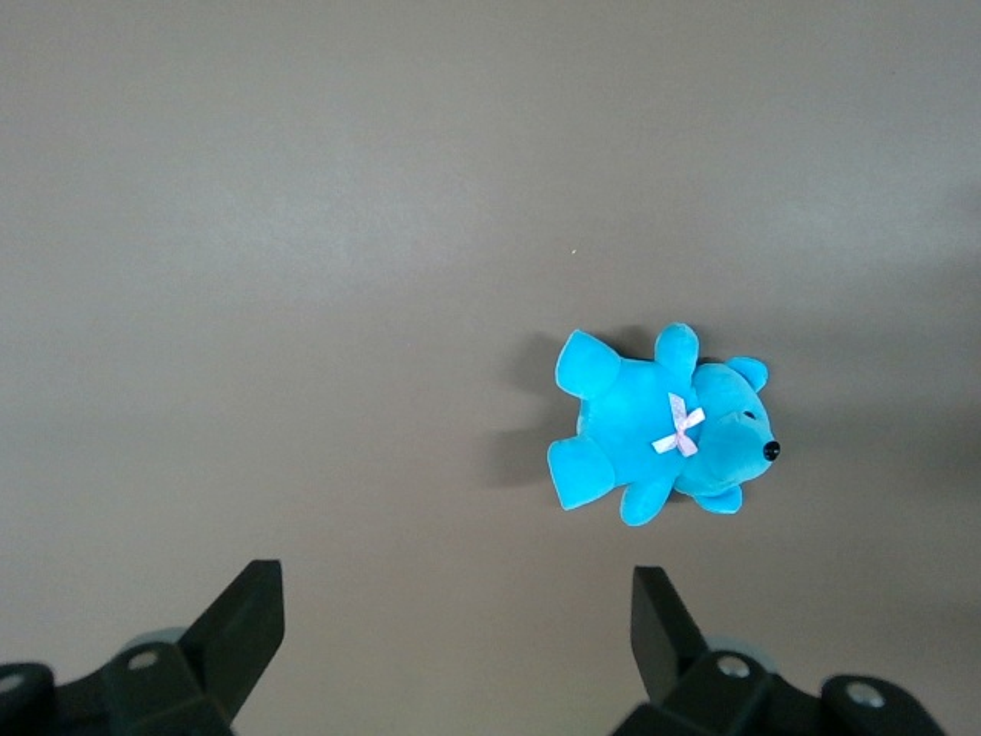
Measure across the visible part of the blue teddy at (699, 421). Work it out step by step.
True size ≈ 16.9 cm
Opposite edges: (578, 430), (767, 416)
Size in the image = √((767 − 578)² + (430 − 416)²) = 190 px
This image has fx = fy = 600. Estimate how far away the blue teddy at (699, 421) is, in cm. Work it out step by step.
Distance = focal length × true size / size in the image = 600 × 16.9 / 190 = 53.4 cm
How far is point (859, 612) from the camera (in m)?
0.568
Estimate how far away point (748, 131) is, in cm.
49.9
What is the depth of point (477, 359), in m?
0.547
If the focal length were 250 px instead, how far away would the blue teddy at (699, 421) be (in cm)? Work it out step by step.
Distance = focal length × true size / size in the image = 250 × 16.9 / 190 = 22.2 cm
